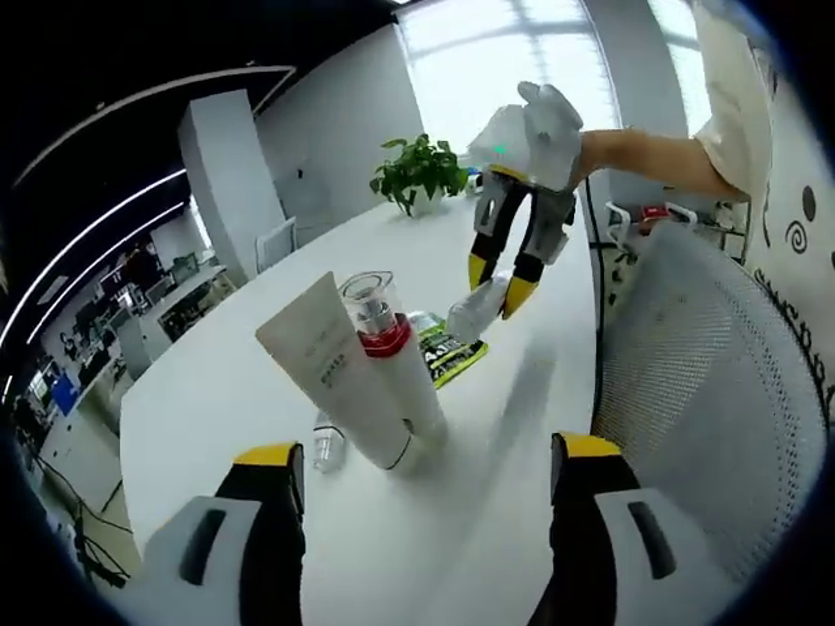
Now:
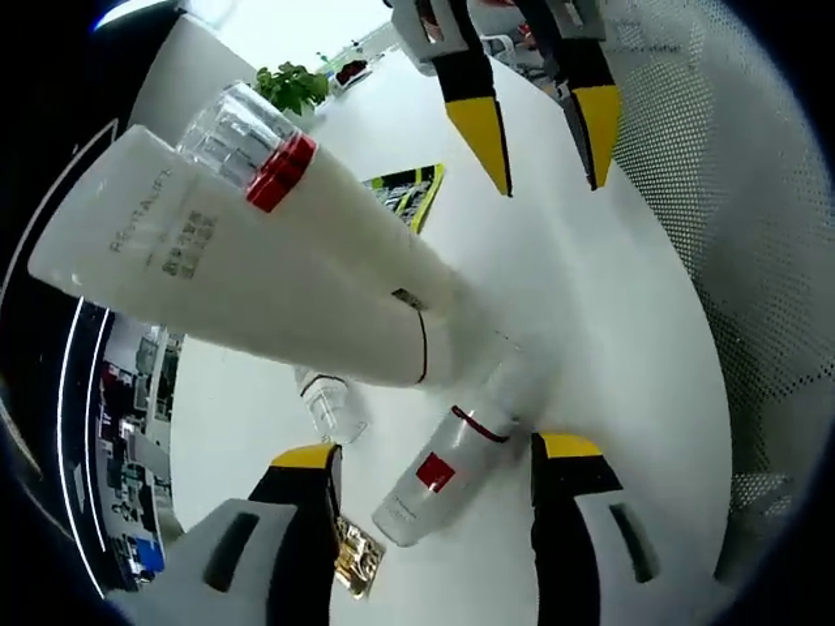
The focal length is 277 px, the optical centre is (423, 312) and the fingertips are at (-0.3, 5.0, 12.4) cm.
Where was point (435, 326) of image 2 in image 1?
[414, 446]
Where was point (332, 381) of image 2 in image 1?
[337, 433]
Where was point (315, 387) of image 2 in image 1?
[326, 431]
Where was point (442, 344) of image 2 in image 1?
[413, 457]
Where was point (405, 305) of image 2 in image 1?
[405, 428]
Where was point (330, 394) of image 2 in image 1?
[332, 440]
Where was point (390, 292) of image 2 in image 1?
[402, 418]
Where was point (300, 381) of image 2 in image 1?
[319, 421]
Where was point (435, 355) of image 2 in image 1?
[405, 460]
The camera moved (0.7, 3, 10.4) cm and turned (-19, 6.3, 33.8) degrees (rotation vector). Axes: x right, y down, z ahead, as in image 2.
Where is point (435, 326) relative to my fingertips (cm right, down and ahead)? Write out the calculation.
Match in image 1: (414, 446)
Lens distortion: too large to triangulate
Estimated depth ≈ 15.3 cm
Right of the camera = (x - centre x) · depth / focal length = (435 - 423) · 15.3 / 277 = 0.7 cm
Down from the camera = (y - centre y) · depth / focal length = (326 - 312) · 15.3 / 277 = 0.8 cm
From the fingertips = (right, down, depth) - fingertips = (0.7, 0.8, 15.3) - (-0.3, 5.0, 12.4) = (1.0, -4.2, 2.9) cm
If I closed now, would that point be between the fingertips? no
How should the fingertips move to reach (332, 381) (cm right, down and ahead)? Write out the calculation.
Match in image 1: (337, 433)
Lens distortion: too large to triangulate
Estimated depth ≈ 18.0 cm
Right of the camera ≈ -6.4 cm
Down from the camera ≈ 4.8 cm
From the fingertips = (right, down, depth) - fingertips = (-6.4, 4.8, 18.0) - (-0.3, 5.0, 12.4) = (-6.1, -0.2, 5.6) cm
If I closed now, would that point be between the fingertips? no
